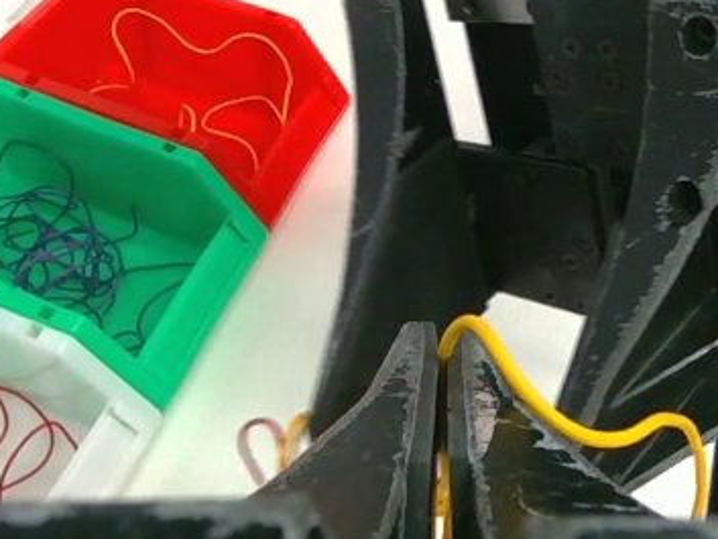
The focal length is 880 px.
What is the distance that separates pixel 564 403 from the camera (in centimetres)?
17.8

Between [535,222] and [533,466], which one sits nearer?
[533,466]

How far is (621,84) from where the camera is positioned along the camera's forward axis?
19.7 cm

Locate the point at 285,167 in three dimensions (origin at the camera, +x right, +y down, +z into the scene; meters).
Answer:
(-0.042, -0.061, 0.530)

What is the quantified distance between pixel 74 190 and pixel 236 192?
10.6 cm

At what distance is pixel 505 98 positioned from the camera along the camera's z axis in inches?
9.32

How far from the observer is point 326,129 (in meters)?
0.560

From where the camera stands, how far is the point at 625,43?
191 millimetres

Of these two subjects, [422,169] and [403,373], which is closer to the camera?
[403,373]

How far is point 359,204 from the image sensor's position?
0.758ft

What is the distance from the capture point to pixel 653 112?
17.2 centimetres

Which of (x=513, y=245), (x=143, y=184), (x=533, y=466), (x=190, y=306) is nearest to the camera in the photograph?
(x=533, y=466)

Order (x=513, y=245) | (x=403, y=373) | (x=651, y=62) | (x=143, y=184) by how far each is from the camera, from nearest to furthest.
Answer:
(x=403, y=373), (x=651, y=62), (x=513, y=245), (x=143, y=184)

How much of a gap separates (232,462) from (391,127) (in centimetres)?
28.7

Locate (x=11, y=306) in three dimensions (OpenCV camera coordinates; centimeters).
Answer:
(-15.7, 1.6, 42.1)

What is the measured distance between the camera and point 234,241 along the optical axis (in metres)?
0.495

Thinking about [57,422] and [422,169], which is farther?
[57,422]

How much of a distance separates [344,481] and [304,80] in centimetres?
49.6

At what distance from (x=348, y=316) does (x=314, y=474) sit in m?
0.138

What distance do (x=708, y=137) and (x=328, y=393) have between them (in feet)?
0.366

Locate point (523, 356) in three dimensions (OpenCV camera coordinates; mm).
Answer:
(98, 51, 513)

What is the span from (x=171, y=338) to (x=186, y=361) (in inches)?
0.66

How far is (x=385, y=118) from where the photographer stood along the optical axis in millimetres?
228
